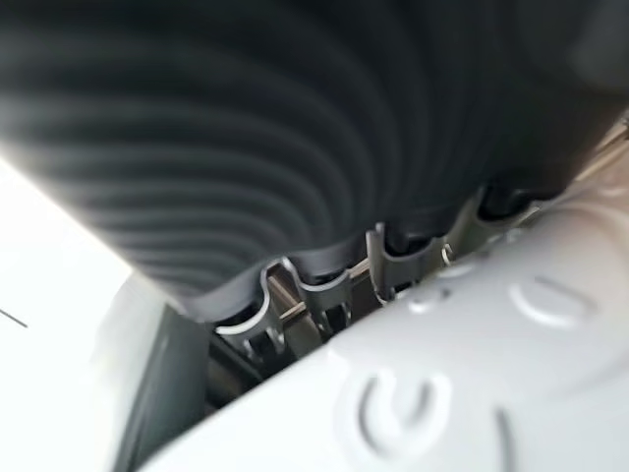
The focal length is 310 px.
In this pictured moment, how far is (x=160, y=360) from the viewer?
81mm

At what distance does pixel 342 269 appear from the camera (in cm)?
8.8

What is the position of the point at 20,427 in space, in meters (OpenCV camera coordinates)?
(-0.074, 0.043, 0.075)

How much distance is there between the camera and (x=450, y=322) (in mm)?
66

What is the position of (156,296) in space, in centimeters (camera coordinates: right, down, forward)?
(-4.7, 1.2, 8.9)

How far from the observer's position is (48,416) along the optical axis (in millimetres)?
76

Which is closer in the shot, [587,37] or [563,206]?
[587,37]

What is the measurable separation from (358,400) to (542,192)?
0.08 metres

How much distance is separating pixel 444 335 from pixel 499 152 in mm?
44

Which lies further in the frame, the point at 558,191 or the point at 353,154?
the point at 558,191

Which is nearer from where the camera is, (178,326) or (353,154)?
(353,154)

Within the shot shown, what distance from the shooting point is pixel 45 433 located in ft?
0.24

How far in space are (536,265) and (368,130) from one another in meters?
0.05

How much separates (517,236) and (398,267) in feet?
0.12

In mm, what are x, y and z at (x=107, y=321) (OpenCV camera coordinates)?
(-63, 20, 91)

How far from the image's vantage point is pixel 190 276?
6.9cm

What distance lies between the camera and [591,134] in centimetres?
6.7

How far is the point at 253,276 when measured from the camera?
72mm

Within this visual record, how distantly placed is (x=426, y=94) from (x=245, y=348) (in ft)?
0.28

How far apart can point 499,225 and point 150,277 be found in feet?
0.33

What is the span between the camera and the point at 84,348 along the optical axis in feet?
0.29
